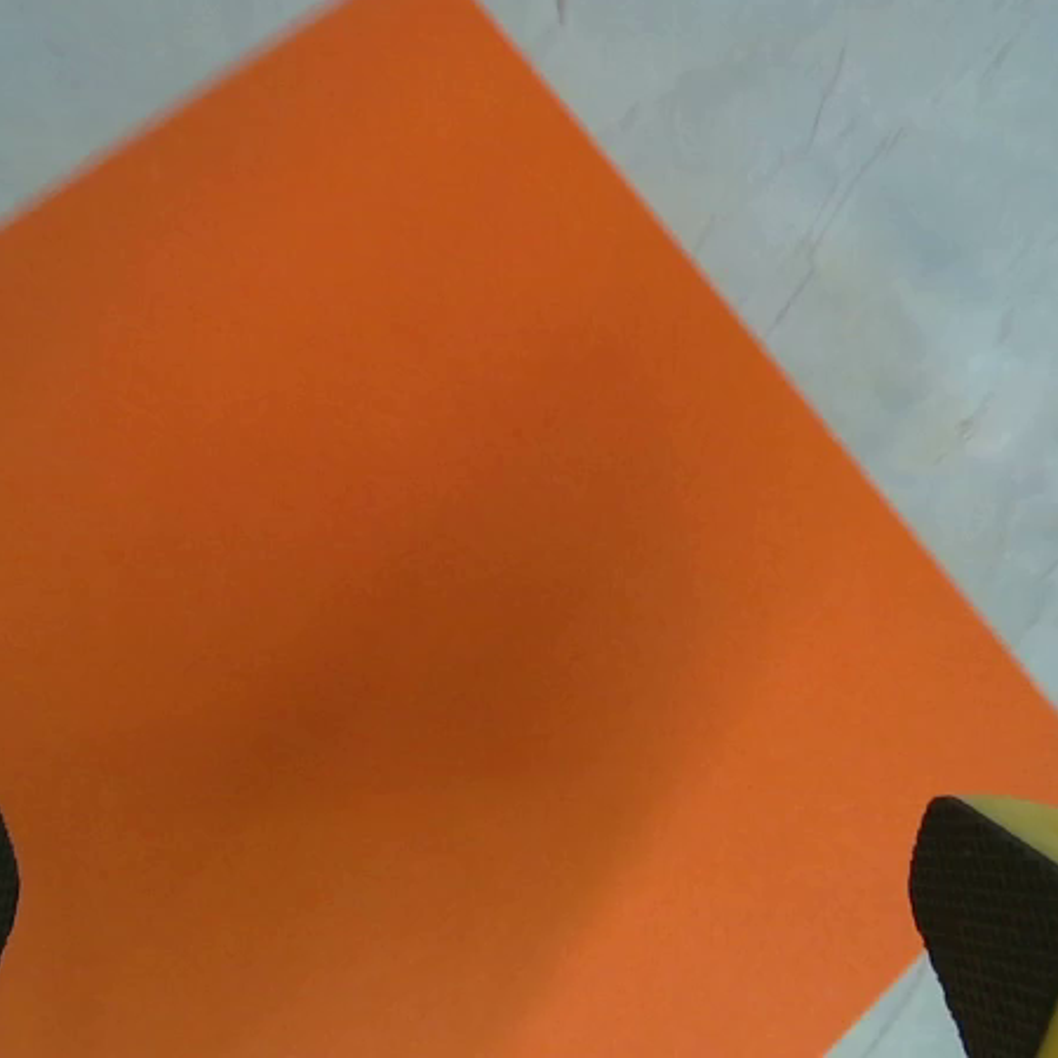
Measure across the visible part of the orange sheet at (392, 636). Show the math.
True size ~ 15.3 cm
Opposite edges: (14, 942), (755, 344)
Size in the image = sqrt((755 - 14)**2 + (942 - 344)**2) = 952 px
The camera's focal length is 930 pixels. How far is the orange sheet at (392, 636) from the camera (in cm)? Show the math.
Depth = focal length * true size / size in the image = 930 * 15.3 / 952 = 14.9 cm
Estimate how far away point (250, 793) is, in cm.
14.3
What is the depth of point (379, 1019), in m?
0.141
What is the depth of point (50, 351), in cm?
14.7
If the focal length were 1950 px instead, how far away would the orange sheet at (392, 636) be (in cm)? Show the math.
Depth = focal length * true size / size in the image = 1950 * 15.3 / 952 = 31.3 cm
